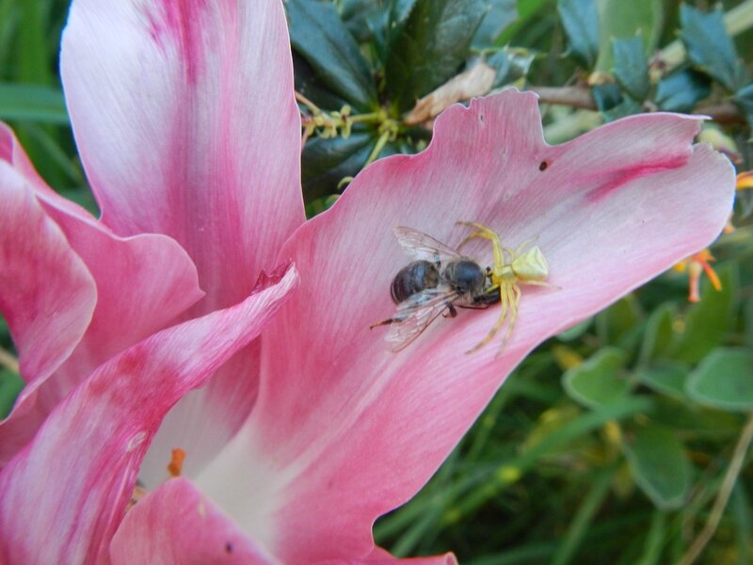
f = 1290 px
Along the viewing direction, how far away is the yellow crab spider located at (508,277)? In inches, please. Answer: That's 6.1 in.
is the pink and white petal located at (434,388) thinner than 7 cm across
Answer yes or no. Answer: Yes.
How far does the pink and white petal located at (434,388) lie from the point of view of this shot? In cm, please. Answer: About 14.9 cm from the camera.
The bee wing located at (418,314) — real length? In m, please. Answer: I'd say 0.010 m.
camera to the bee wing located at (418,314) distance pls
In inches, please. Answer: Depth: 6.3 in.
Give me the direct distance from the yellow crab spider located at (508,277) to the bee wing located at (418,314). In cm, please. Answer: ~1.3 cm
